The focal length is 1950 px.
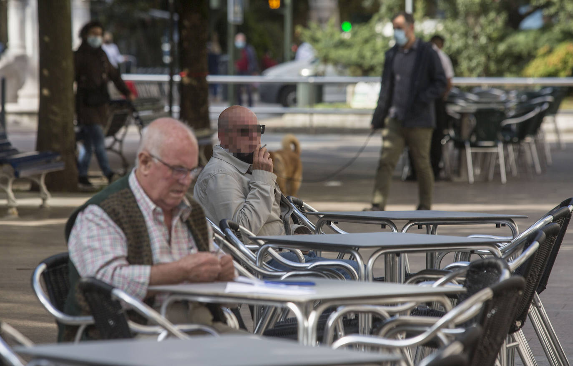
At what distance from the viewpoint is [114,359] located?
4.54 metres

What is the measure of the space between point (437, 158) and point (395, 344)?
2099 cm

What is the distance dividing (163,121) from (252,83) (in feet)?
114

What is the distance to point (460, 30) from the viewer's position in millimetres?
54156

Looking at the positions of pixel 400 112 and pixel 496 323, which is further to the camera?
pixel 400 112

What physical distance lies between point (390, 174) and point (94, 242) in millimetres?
13489

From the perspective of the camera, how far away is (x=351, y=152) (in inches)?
1385

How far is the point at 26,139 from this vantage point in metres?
37.0

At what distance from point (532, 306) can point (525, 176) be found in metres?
19.9

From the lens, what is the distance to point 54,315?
6.43m

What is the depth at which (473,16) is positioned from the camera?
55.4 m

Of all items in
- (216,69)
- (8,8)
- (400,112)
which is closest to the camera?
(400,112)

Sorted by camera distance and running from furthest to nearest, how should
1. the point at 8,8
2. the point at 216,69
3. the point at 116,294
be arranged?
the point at 216,69, the point at 8,8, the point at 116,294

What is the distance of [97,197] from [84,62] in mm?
17740

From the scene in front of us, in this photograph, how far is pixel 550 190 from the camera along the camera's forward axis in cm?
2492

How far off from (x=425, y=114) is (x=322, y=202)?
298cm

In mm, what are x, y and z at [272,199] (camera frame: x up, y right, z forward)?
(-84, -70, 9820)

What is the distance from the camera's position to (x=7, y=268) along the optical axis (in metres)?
14.6

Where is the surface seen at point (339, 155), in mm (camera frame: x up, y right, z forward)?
(489, 923, 34062)

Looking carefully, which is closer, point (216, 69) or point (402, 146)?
point (402, 146)

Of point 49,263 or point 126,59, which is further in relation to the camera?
point 126,59

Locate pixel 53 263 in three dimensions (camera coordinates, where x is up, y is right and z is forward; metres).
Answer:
(-0.29, -0.83, 6.93)

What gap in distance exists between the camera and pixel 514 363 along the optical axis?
9.95 meters
